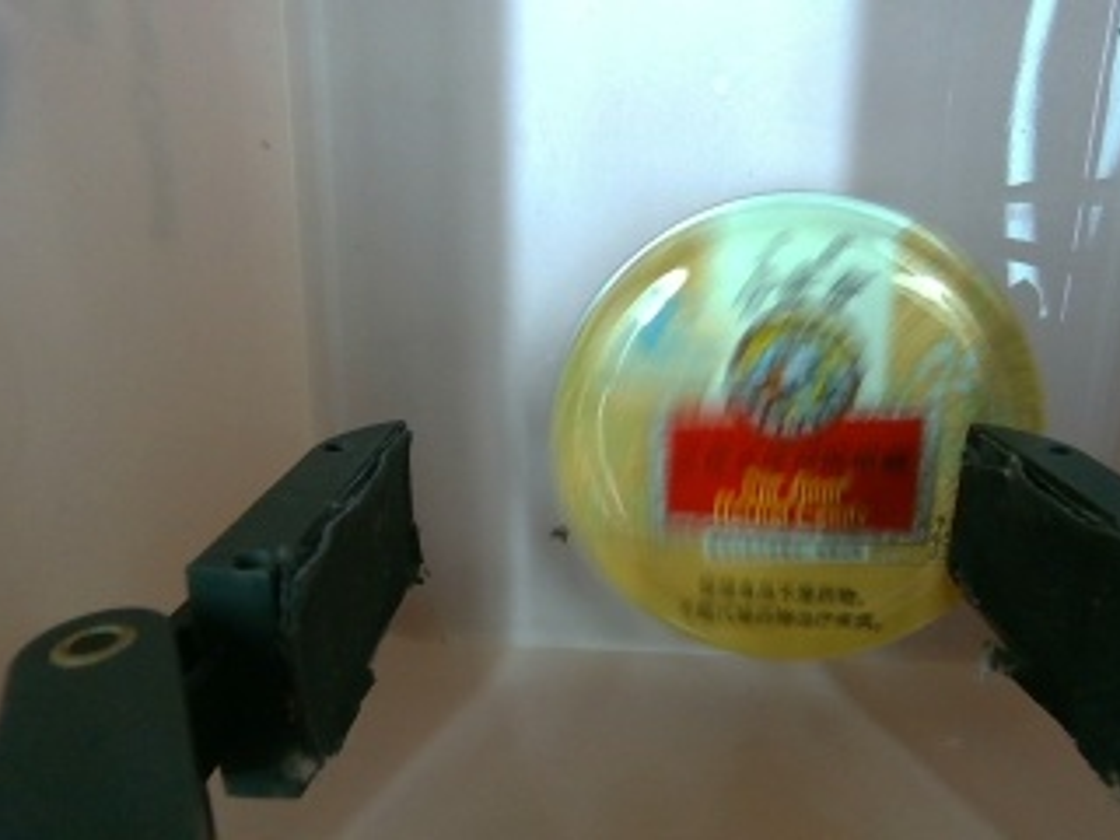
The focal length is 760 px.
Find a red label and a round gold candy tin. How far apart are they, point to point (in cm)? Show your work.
Red label: at (831, 481), depth ≈ 9.8 cm
Round gold candy tin: at (799, 351), depth ≈ 9.3 cm
Offset in the image plane ≈ 1.7 cm
Depth offset = 9.8 - 9.3 = 0.5 cm
Distance = √(offset in the image plane² + depth offset²) = √(1.7² + 0.5²) = 1.8 cm
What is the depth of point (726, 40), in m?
0.12
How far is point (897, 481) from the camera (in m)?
0.10
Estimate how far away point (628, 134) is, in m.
0.12
